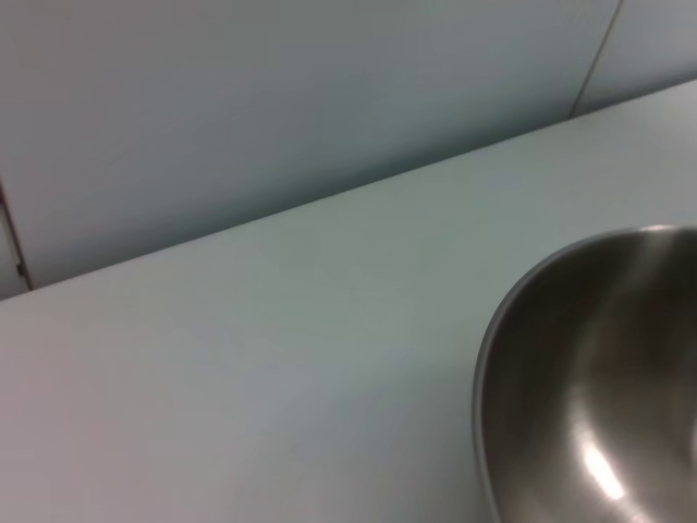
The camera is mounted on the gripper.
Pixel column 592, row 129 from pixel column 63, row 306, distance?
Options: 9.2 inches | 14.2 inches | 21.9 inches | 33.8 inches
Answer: 14.2 inches
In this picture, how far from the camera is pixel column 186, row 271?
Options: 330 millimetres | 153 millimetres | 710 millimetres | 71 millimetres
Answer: 330 millimetres
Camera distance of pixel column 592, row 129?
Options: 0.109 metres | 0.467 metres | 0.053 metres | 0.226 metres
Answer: 0.467 metres
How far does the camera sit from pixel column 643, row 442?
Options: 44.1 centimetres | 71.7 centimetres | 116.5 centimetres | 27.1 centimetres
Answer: 27.1 centimetres
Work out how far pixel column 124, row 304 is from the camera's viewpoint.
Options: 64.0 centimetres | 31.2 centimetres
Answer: 31.2 centimetres
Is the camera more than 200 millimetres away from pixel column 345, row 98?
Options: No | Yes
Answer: Yes
